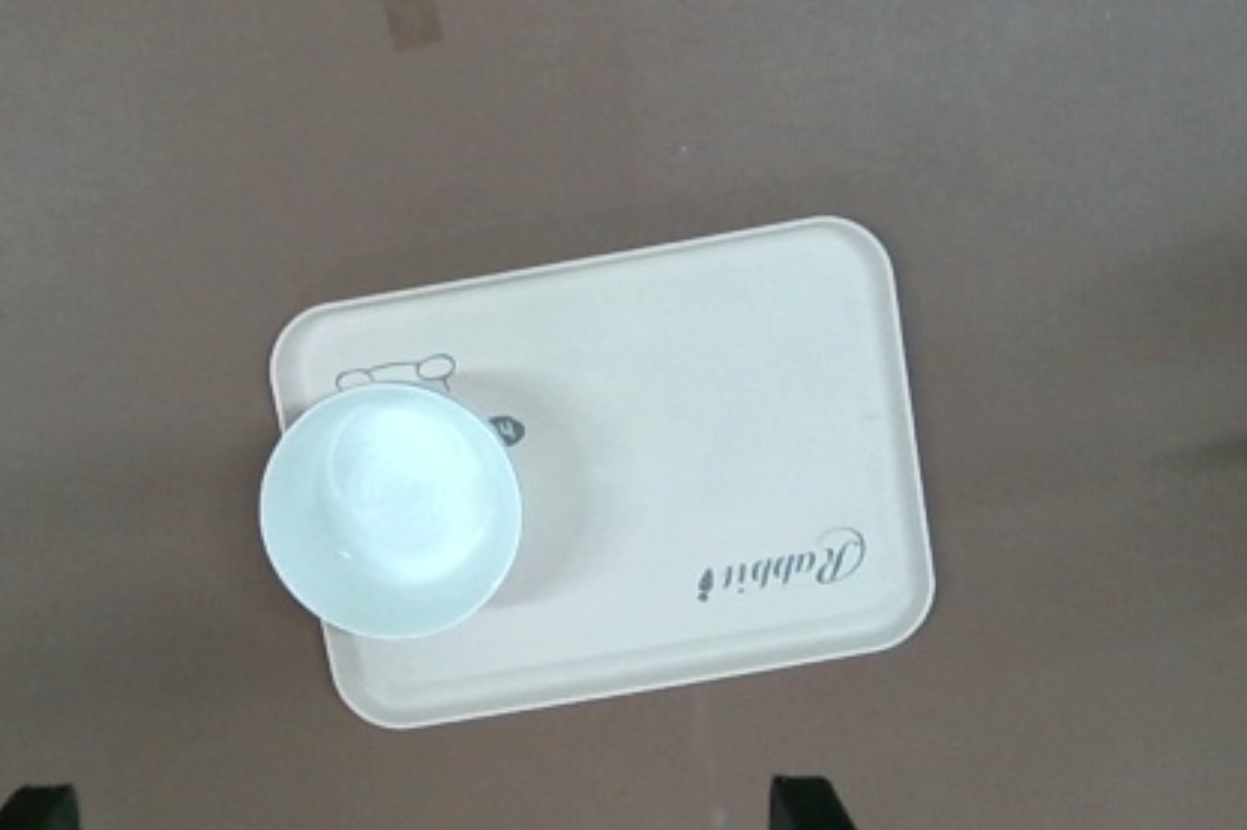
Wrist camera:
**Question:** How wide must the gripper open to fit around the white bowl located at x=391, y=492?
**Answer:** 11.8 cm

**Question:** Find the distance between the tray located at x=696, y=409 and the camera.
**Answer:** 57.3 cm

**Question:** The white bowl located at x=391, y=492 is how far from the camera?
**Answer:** 56.7 cm

